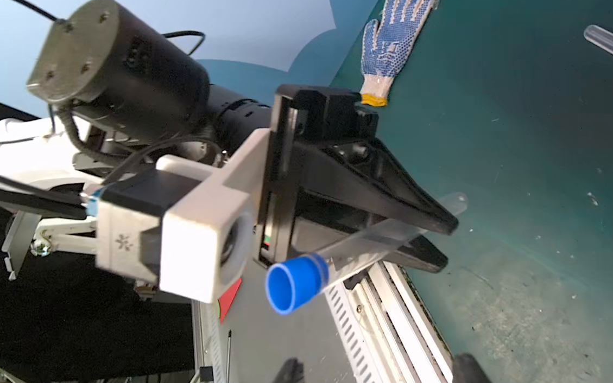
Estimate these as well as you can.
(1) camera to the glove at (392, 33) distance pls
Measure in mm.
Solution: 579 millimetres
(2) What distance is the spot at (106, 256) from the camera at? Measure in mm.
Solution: 145 millimetres
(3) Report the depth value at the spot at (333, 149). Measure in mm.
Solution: 192 millimetres
